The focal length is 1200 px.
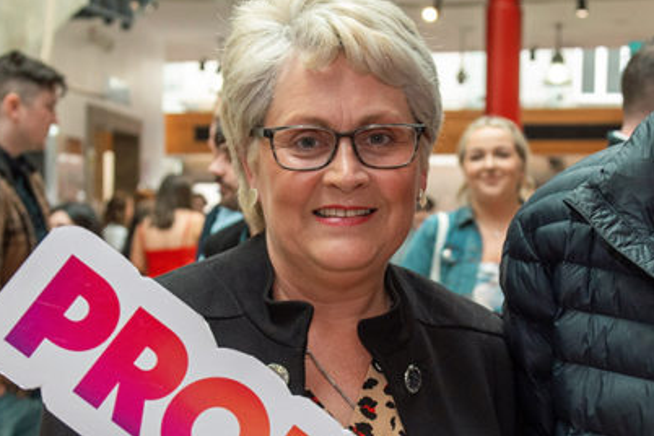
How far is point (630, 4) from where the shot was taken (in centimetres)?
1323

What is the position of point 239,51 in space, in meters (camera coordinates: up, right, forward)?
(0.18, -0.09, 1.31)

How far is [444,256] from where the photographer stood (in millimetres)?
3788

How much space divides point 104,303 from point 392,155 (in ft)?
1.11

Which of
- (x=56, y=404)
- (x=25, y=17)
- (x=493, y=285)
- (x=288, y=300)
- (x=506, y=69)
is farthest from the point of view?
(x=506, y=69)

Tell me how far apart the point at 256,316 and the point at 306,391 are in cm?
10

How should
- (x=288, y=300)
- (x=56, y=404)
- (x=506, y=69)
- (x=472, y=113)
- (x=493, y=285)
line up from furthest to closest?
(x=472, y=113)
(x=506, y=69)
(x=493, y=285)
(x=288, y=300)
(x=56, y=404)

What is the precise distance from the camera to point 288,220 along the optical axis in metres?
1.26

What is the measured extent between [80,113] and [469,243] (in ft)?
30.6

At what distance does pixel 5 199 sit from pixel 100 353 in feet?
8.04

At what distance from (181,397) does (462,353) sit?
0.39 m

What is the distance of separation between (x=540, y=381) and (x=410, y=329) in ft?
0.54

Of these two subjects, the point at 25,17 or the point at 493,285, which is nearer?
the point at 493,285

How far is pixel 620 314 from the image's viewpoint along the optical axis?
1237 millimetres

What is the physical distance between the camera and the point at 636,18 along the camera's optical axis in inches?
548

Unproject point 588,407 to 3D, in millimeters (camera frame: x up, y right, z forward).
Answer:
(-201, 278, 1248)

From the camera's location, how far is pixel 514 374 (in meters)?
1.41

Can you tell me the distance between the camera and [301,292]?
1333mm

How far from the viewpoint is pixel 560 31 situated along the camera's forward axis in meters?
14.7

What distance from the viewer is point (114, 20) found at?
12.6 metres

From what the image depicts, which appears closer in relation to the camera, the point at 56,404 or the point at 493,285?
the point at 56,404

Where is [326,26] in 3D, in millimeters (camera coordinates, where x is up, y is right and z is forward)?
(195, 0, 1251)

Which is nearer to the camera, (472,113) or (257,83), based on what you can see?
(257,83)
